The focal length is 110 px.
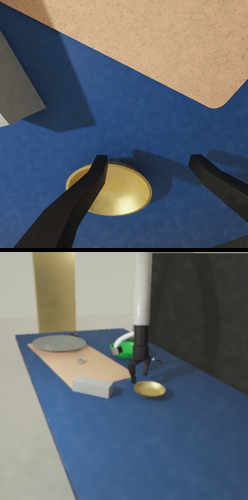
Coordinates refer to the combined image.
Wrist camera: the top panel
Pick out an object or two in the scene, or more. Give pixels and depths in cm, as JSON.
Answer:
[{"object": "bowl", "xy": [117, 190], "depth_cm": 14.4}]

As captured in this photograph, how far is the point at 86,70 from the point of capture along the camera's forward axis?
0.273ft

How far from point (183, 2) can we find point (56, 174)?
0.201 metres

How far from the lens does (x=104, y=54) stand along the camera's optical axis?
0.078 m

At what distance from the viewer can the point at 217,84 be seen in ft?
0.275

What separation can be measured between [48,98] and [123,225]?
245mm

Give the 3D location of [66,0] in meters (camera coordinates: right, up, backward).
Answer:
(-0.035, 0.075, -0.065)

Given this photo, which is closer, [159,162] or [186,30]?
[186,30]

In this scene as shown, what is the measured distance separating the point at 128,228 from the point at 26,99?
26.2 centimetres

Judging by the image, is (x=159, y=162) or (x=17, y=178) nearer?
(x=159, y=162)

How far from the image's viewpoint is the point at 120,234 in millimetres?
217

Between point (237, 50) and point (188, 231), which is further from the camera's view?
point (188, 231)

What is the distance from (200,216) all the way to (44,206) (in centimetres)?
25.8

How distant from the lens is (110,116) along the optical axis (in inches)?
3.95

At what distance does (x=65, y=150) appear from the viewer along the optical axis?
0.395 ft

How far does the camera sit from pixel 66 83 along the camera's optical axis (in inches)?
3.47

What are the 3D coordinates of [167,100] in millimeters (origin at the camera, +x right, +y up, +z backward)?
(38, 20, -92)

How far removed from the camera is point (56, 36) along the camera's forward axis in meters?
0.074
